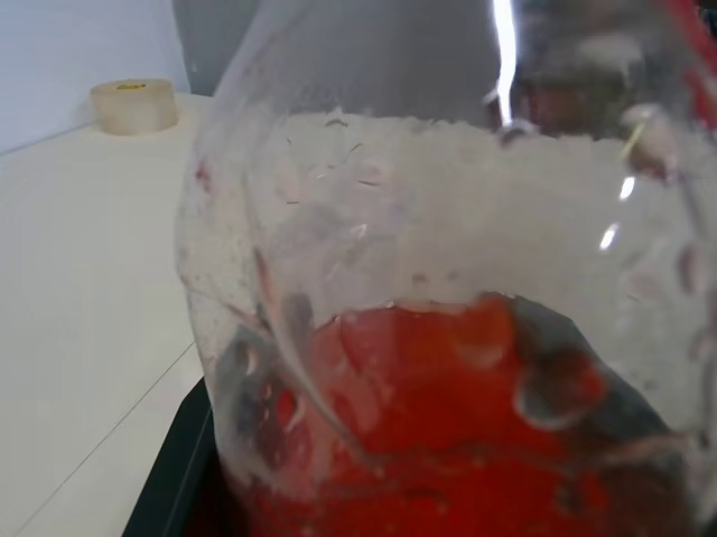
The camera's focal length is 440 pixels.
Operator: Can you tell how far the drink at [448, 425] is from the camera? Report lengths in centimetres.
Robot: That's 8.9 cm.
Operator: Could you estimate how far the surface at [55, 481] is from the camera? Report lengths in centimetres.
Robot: Approximately 18.8 cm.
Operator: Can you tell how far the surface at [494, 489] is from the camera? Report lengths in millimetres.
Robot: I'd estimate 81 mm.
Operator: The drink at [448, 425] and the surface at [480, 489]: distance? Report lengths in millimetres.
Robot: Roughly 13 mm.
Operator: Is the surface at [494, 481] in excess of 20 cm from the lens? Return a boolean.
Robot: False
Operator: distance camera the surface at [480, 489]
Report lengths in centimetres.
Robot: 8.0 cm or so.
